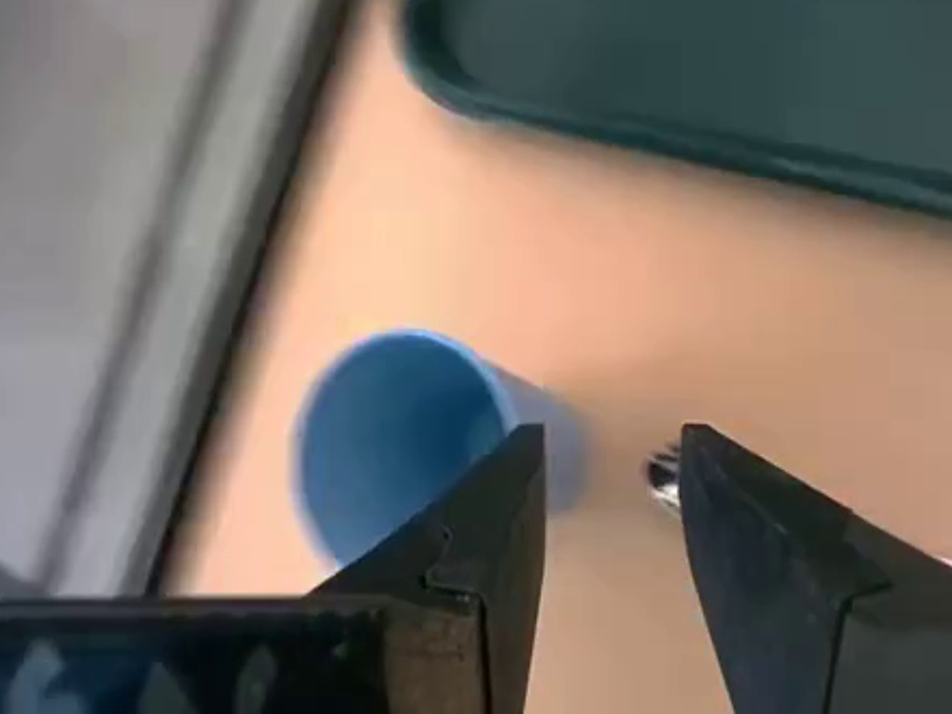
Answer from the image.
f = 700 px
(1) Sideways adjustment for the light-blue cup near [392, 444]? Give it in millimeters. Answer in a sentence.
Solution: Laterally, the light-blue cup near [392, 444] lies away from the gripper tips by 73 mm to the left.
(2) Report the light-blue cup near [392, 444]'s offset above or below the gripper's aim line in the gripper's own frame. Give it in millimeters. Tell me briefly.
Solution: Shift 81 mm down.
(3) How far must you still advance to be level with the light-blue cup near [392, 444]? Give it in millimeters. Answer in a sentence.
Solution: In the pointing direction, the distance still to close between the jaws and the light-blue cup near [392, 444] is 149 mm.
